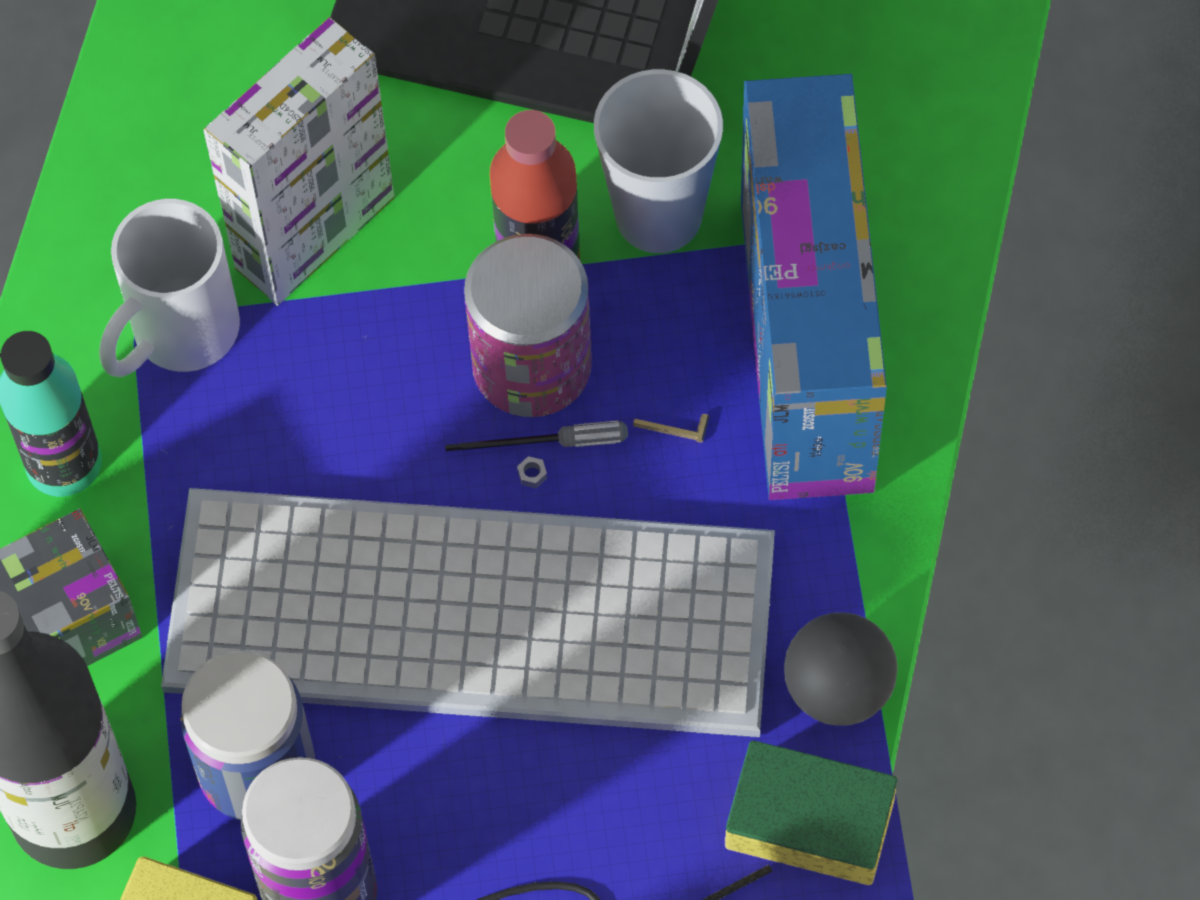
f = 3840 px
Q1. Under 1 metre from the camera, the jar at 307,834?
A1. no

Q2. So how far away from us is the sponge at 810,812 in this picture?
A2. roughly 2.22 metres

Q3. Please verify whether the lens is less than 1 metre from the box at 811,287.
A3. no

